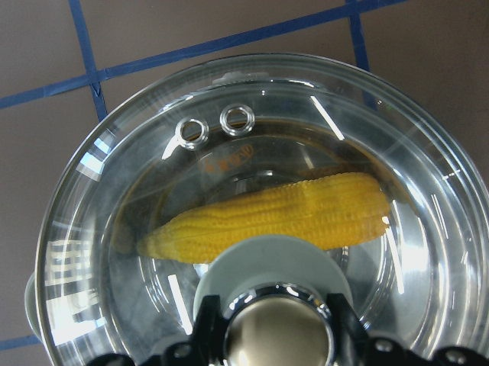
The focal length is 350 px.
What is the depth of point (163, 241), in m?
0.252
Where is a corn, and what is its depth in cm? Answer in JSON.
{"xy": [335, 211], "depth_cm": 23.1}
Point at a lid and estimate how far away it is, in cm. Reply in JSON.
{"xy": [228, 127], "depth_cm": 22.5}
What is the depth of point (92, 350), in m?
0.208
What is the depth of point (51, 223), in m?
0.198
